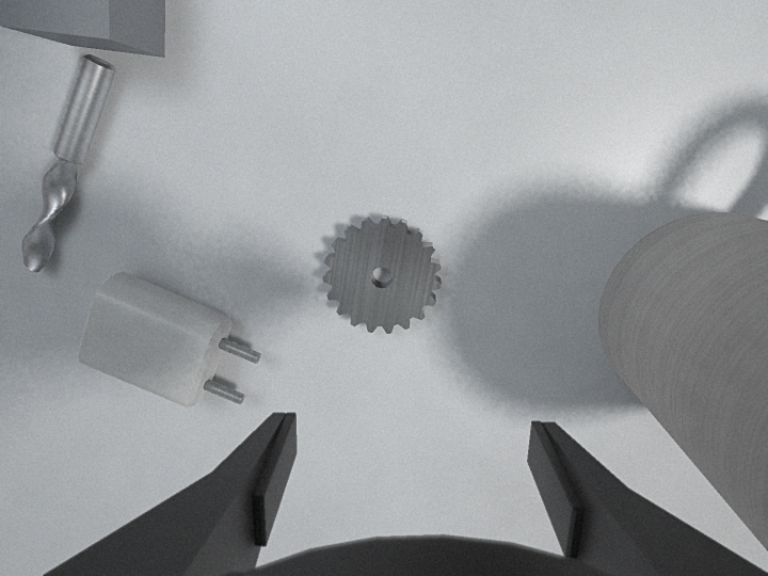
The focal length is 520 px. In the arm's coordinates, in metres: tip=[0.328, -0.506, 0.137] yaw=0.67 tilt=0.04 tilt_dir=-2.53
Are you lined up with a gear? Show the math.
Gear: pixel (389, 255)
Going straight down, the gripper lands at: (416, 300)
Error right in the image ≈ -0.010 m
Error up in the image ≈ 0.016 m
Image right, in the arm's axes = (cos(yaw), sin(yaw)) = (cos(0.67), sin(0.67)) = (0.784, 0.621)
Image up, in the arm's axes = (-sin(yaw), cos(yaw)) = (-0.621, 0.784)
Move = error right · image right + error up · image up = -0.010 · (0.784, 0.621) + 0.016 · (-0.621, 0.784) = (-0.018, 0.006) m
Goal = tip + move = (0.328, -0.506) + (-0.018, 0.006) = (0.310, -0.500) m
Distance to move = √((-0.018)² + 0.006²) = 0.019 m
Lined up (within 0.02 m)? 0.019 < 0.02, so yes
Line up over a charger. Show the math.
Charger: pixel (158, 340)
Going straight down, the gripper lands at: (416, 300)
Error right in the image ≈ -0.092 m
Error up in the image ≈ -0.015 m
Image right, in the arm's axes = (cos(yaw), sin(yaw)) = (cos(0.67), sin(0.67)) = (0.784, 0.621)
Image up, in the arm's axes = (-sin(yaw), cos(yaw)) = (-0.621, 0.784)
Move = error right · image right + error up · image up = -0.092 · (0.784, 0.621) + (-0.015) · (-0.621, 0.784) = (-0.063, -0.069) m
Goal = tip + move = (0.328, -0.506) + (-0.063, -0.069) = (0.265, -0.575) m
Distance to move = √((-0.063)² + (-0.069)²) = 0.093 m
Lined up before the move (within 0.02 m)? 0.093 ≥ 0.02, so no
